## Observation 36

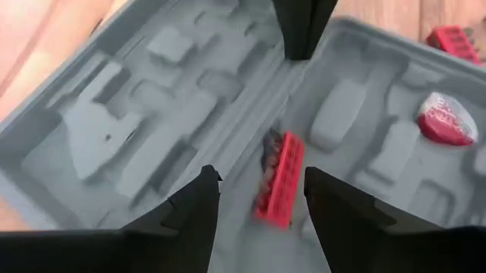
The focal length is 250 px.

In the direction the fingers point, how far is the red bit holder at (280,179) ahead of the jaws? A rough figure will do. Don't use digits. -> Two centimetres
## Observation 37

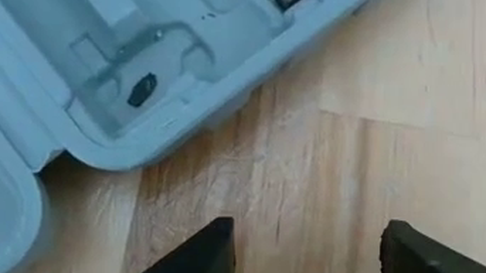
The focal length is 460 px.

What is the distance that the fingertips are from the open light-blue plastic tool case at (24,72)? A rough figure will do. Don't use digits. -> Eight centimetres
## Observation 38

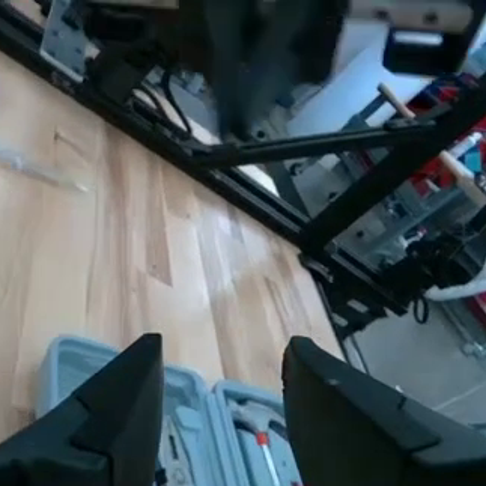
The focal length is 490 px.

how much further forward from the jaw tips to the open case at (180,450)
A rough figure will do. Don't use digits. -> Fifteen centimetres
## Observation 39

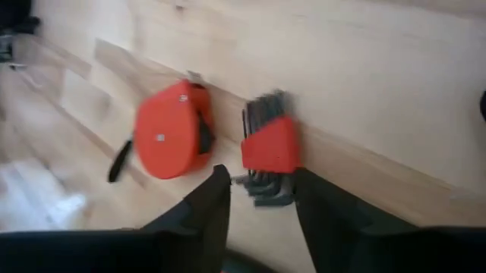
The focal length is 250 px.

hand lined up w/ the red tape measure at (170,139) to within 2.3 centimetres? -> No
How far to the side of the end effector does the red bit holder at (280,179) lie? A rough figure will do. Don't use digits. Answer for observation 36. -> One centimetre to the right
